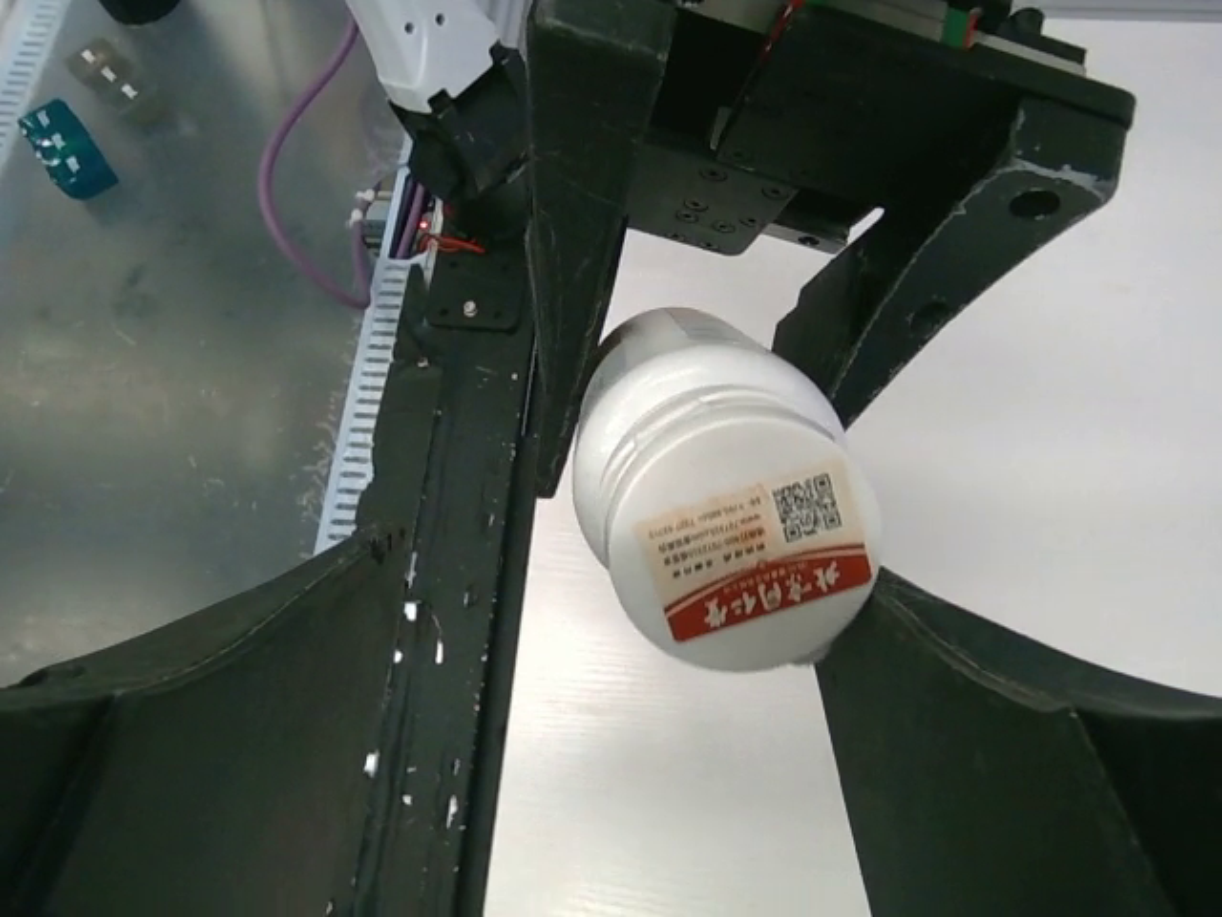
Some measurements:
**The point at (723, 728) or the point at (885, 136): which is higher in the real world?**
the point at (885, 136)

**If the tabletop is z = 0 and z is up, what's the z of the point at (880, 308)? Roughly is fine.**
around 35cm

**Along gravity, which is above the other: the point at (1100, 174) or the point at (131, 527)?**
the point at (1100, 174)

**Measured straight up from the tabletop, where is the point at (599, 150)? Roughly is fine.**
around 38cm

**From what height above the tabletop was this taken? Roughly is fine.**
around 49cm

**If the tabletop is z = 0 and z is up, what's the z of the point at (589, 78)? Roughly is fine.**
around 39cm

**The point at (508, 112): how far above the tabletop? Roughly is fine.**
around 13cm

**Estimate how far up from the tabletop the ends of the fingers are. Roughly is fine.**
around 34cm

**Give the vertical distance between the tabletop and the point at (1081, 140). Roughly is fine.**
around 39cm

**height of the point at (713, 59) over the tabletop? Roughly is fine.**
around 37cm

